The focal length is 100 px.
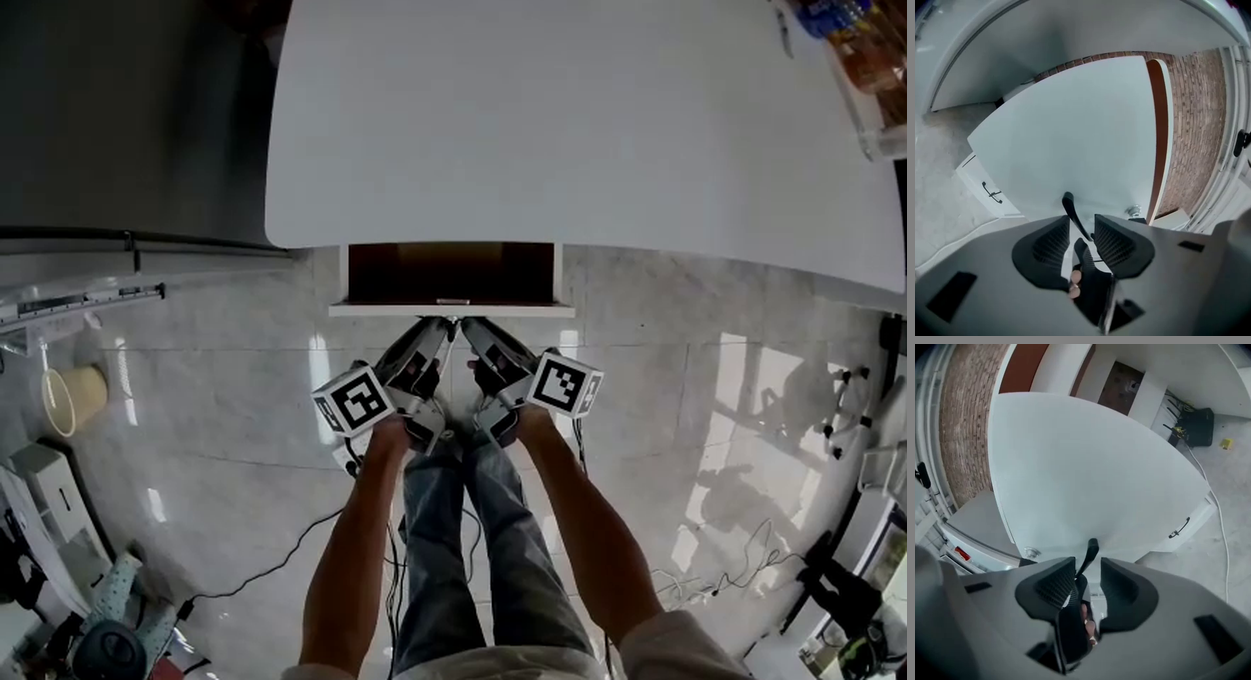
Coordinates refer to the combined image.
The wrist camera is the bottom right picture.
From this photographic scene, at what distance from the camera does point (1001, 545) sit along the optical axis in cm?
47.3

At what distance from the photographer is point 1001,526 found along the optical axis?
1.835 ft

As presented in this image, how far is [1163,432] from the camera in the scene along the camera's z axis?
0.398 m

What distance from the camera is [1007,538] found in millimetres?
519

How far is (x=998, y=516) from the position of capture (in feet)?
1.988

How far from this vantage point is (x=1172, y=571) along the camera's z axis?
35.1 cm

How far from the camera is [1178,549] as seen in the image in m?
0.379

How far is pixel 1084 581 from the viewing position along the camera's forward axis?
0.425 ft
